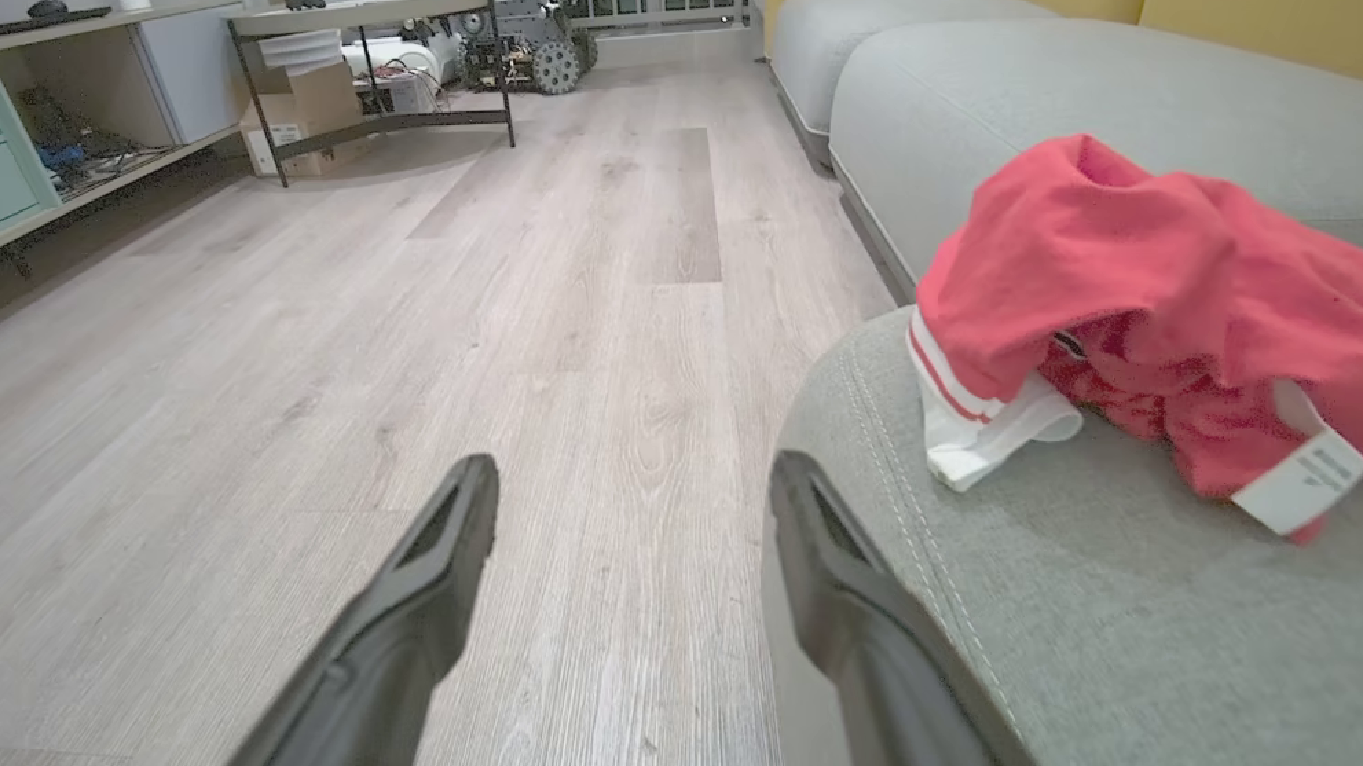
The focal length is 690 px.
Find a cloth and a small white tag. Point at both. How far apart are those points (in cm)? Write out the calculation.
Cloth: at (1121, 279), depth ≈ 24.2 cm
Small white tag: at (1299, 490), depth ≈ 23.3 cm
Difference in the image plane ≈ 9.3 cm
Depth difference = 24.2 - 23.3 = 0.9 cm
Straight-line distance = √(difference in the image plane² + depth difference²) = √(9.3² + 0.9²) = 9.3 cm
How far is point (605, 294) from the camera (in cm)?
131.9
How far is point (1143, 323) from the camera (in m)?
0.24
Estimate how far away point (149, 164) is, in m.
1.84
